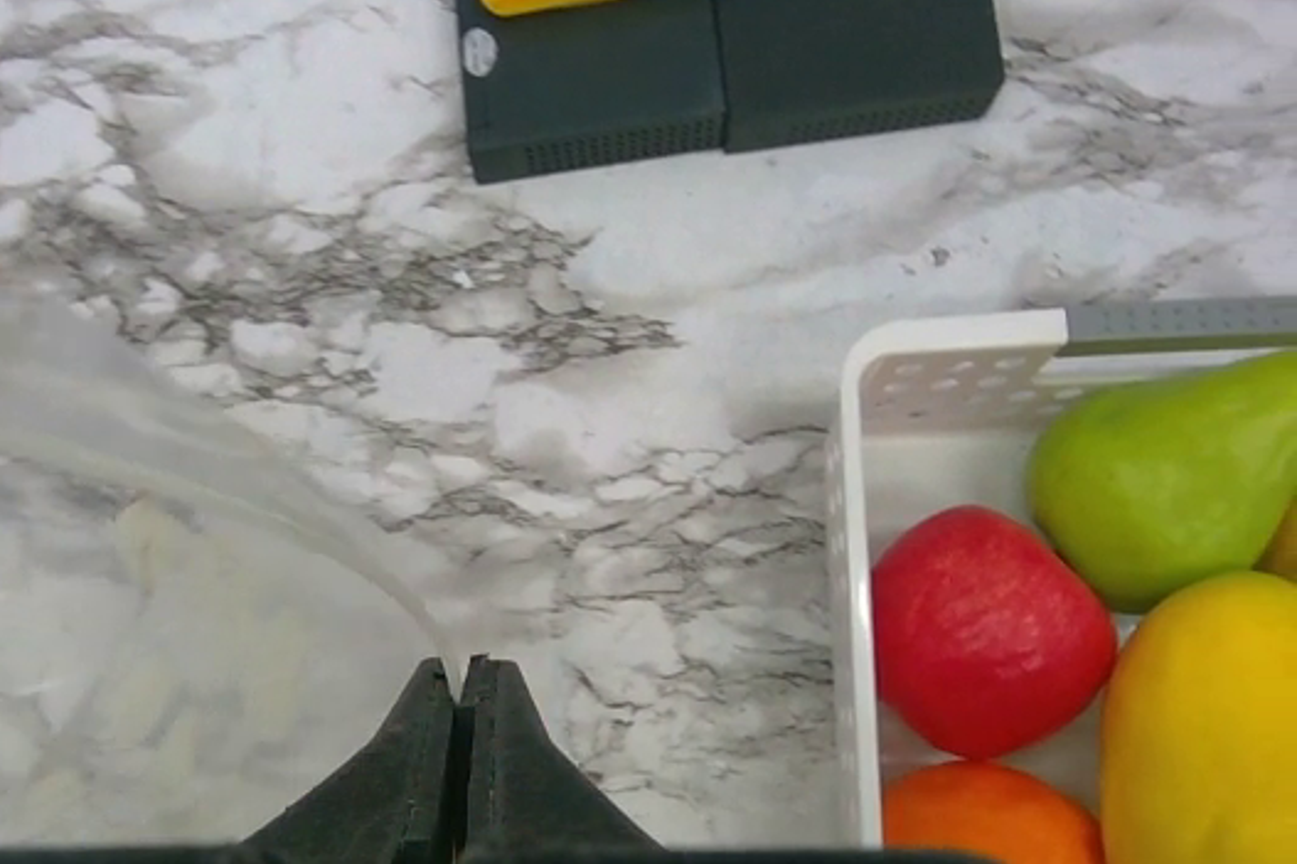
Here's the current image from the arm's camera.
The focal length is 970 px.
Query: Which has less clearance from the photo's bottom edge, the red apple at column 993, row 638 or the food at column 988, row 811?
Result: The food
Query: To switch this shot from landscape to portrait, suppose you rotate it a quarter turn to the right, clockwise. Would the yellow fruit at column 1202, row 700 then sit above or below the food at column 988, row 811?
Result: Below
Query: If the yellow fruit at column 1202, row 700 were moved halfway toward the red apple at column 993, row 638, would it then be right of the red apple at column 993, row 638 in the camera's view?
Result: Yes
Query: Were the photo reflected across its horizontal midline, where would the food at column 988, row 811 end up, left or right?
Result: Right
